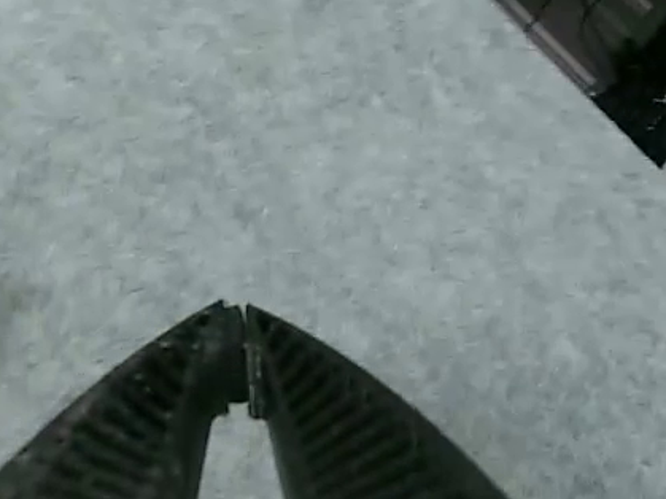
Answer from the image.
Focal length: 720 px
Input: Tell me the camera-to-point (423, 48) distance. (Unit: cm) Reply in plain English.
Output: Point (423, 48) has a depth from the camera of 33.3 centimetres.
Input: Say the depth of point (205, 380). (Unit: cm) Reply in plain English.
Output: The range from the camera to point (205, 380) is 11.5 centimetres.
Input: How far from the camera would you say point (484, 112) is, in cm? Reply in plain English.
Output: The camera is separated from point (484, 112) by 33.7 centimetres.
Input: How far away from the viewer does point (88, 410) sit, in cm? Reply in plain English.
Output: The range from the camera to point (88, 410) is 10.2 centimetres.
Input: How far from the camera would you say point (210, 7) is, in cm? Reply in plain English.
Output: In camera coordinates, point (210, 7) has a depth of 30.2 centimetres.
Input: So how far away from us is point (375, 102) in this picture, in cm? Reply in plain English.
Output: The depth of point (375, 102) is 31.9 centimetres.
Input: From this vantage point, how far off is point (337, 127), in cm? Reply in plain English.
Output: The distance between the lens and point (337, 127) is 30.9 centimetres.
